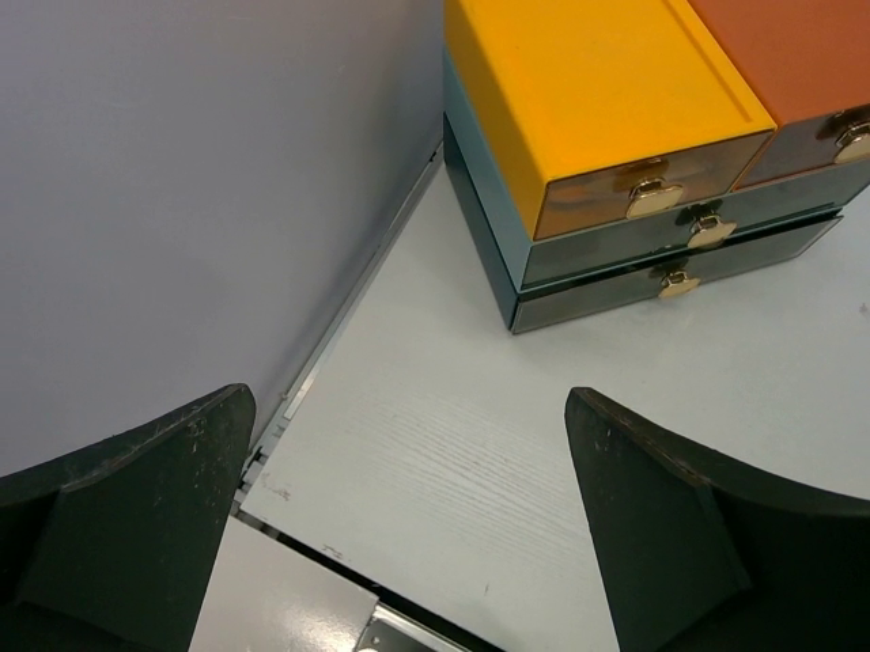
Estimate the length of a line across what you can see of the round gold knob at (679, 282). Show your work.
True size ≈ 3.5 cm
Edges: (663, 287), (698, 278)
Size in pixels = sqrt((698 - 663)^2 + (287 - 278)^2) = 36 px
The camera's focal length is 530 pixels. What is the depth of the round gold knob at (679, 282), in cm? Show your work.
Depth = focal length * true size / size in pixels = 530 * 3.5 / 36 = 51.5 cm
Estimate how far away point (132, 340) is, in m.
0.34
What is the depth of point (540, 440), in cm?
49.5
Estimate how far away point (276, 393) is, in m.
0.54
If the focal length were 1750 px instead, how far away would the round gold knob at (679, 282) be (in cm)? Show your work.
Depth = focal length * true size / size in pixels = 1750 * 3.5 / 36 = 170.1 cm
